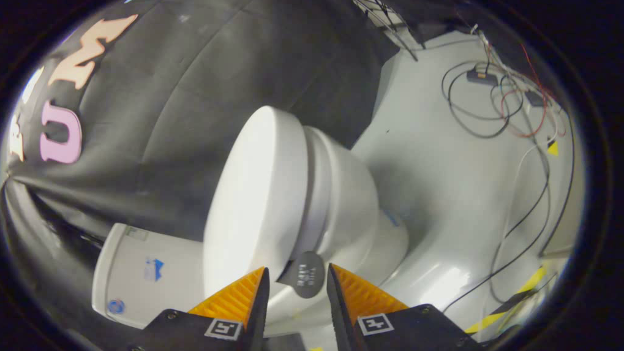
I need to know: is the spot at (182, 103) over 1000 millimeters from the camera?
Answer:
No
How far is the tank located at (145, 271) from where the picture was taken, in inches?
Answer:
11.5 inches
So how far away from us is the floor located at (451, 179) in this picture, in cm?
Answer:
40.3 centimeters
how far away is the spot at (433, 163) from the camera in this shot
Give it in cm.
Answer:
47.5 centimeters
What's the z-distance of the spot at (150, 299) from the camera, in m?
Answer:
0.237 meters
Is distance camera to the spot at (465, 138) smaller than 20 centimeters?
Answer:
No
